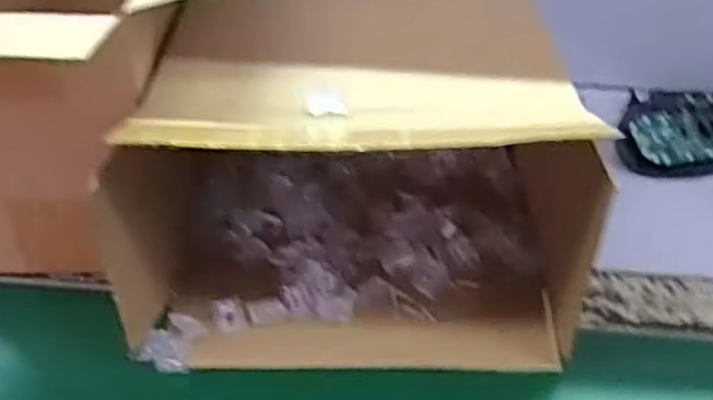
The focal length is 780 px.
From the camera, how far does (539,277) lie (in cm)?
46.9

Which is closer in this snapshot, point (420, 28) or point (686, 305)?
point (686, 305)

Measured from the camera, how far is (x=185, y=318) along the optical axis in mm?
444

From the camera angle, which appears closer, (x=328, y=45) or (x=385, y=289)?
(x=385, y=289)

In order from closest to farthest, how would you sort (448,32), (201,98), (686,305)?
1. (201,98)
2. (686,305)
3. (448,32)

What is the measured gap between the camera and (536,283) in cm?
46.6

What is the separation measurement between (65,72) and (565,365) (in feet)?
0.998

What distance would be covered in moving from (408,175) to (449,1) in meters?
0.120

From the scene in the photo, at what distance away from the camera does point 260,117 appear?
0.385 m

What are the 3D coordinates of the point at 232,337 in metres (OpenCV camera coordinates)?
(-0.070, 0.078, 0.438)

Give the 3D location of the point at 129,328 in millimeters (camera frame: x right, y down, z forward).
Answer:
(-121, 69, 413)

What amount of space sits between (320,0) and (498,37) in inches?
4.69

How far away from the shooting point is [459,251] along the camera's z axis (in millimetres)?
480

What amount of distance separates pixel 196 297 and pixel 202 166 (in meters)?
0.109

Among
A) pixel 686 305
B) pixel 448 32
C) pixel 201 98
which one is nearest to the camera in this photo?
pixel 201 98

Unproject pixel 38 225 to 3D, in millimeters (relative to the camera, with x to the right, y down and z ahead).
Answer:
(-184, 15, 453)

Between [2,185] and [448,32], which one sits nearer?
[2,185]

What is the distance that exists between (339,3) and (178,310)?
0.745ft

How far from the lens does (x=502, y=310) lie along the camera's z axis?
449mm

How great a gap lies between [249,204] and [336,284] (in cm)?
9.6

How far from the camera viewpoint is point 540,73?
0.512 metres

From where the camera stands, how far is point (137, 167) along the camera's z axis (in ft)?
1.519

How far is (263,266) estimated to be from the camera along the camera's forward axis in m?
0.479
